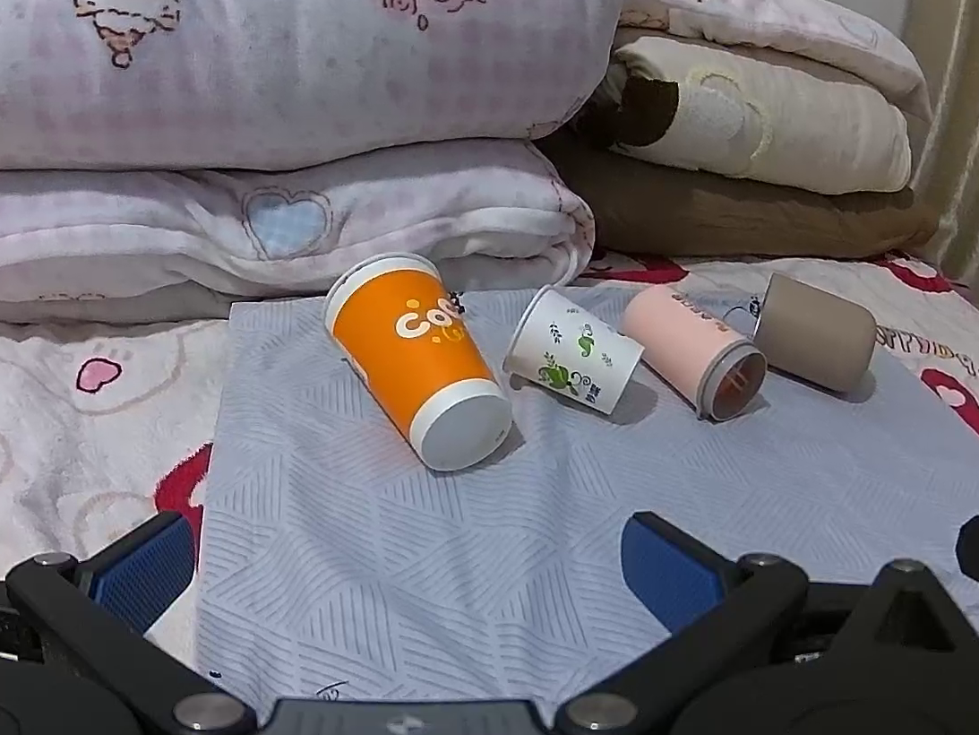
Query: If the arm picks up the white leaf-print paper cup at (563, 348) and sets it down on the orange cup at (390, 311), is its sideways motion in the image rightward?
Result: no
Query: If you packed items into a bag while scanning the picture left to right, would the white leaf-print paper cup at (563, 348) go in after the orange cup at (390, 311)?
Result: yes
